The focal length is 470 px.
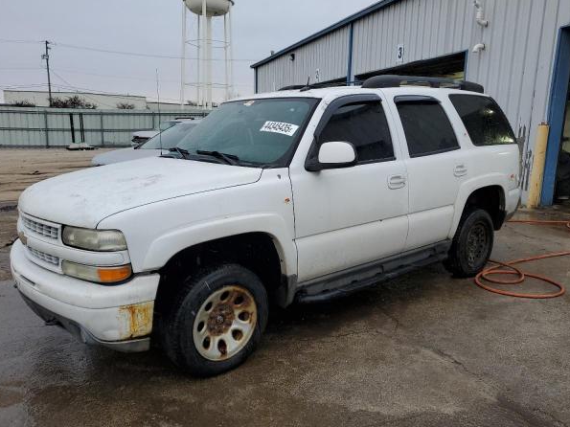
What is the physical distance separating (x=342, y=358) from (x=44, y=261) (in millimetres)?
2130

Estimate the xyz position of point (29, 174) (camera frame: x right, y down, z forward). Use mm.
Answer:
(-7892, -1198, 14474)

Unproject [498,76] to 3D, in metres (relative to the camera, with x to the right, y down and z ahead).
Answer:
(4.42, -2.84, 9.71)

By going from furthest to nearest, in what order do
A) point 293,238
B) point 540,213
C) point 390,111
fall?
point 540,213 → point 390,111 → point 293,238

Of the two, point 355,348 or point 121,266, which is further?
point 355,348

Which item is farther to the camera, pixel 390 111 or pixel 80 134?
pixel 80 134

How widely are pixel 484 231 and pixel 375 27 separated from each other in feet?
34.9

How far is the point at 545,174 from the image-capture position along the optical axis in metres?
9.03

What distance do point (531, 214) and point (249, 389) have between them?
24.1 ft

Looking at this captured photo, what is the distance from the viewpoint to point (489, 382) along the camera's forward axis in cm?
310

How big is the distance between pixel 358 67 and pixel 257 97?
471 inches

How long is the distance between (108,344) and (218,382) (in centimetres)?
79

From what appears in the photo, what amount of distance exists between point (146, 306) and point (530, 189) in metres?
8.58

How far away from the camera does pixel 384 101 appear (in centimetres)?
405

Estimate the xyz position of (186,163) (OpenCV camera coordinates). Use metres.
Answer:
(-0.75, -0.38, 3.56)

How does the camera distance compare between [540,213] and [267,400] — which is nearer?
[267,400]

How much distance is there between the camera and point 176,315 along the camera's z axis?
286cm

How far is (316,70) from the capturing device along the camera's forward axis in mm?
18817

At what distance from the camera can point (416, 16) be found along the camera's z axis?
12.0 meters

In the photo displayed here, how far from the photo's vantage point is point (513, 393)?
2982 millimetres

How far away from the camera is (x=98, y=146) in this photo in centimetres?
3188

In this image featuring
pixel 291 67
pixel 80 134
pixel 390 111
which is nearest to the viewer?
pixel 390 111

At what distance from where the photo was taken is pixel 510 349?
11.7ft
